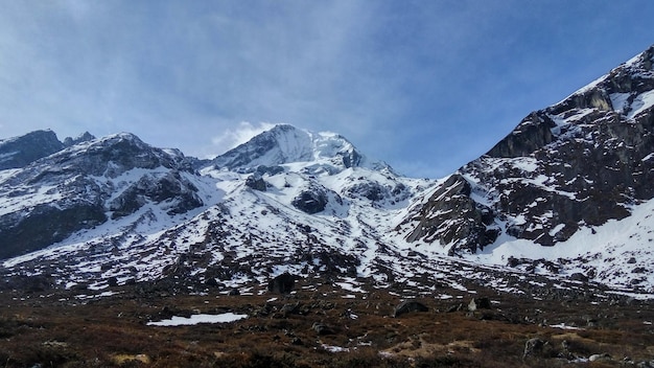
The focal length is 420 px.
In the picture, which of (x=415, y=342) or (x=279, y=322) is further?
(x=279, y=322)

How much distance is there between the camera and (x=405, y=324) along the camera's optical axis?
4438cm

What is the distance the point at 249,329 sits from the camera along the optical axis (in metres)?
40.7

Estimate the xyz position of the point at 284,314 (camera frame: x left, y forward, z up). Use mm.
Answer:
(5116, 50438, -15726)

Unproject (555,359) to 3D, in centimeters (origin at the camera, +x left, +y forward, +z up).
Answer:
(-1434, 2620, -1099)

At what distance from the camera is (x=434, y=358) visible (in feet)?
81.4

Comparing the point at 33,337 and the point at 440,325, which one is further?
the point at 440,325

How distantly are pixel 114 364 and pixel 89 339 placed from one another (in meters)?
8.64

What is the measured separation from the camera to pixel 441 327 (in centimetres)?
4084

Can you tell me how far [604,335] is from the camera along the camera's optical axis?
34438 millimetres

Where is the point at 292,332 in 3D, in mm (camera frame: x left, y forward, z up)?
(3256, 38812, -13851)

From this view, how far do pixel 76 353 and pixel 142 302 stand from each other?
60.2 metres

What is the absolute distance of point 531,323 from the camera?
4825cm

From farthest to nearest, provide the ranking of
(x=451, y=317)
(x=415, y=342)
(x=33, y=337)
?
1. (x=451, y=317)
2. (x=415, y=342)
3. (x=33, y=337)

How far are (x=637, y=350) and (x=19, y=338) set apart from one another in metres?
40.3

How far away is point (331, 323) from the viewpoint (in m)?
45.4

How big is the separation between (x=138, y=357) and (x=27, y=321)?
16.1 m

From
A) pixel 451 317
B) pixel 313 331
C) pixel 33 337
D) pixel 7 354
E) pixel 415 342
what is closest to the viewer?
pixel 7 354

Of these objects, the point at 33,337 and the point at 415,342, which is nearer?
the point at 33,337

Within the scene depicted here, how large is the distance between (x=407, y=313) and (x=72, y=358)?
41017 millimetres

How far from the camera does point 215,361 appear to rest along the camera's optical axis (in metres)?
21.3

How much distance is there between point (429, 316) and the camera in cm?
5028

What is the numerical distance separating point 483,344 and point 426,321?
1418 cm
